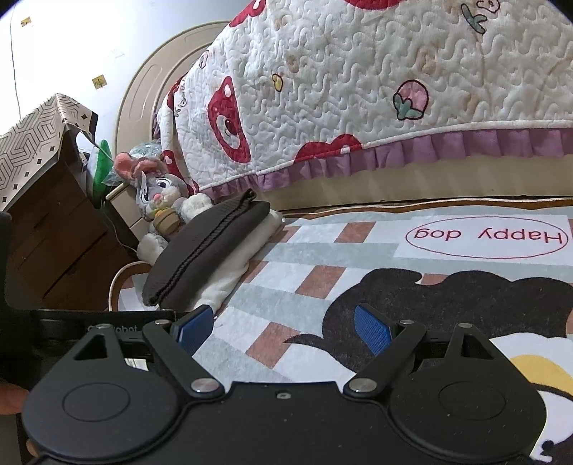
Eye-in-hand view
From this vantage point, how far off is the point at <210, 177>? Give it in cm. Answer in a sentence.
From where the picture was taken, the point at <210, 177> is about 86.6 centimeters away.
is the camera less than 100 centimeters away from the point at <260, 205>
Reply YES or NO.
YES
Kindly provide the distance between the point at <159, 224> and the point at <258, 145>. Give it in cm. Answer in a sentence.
The straight-line distance between the point at <159, 224> and the point at <258, 145> is 44.2 centimeters.
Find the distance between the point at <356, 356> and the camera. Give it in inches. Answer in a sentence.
Looking through the camera, the point at <356, 356> is about 11.4 inches away.
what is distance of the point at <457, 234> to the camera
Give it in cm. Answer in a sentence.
The distance from the camera to the point at <457, 234> is 35.1 centimeters.
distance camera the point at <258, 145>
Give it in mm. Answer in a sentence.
The point at <258, 145> has a depth from the camera of 611 millimeters.
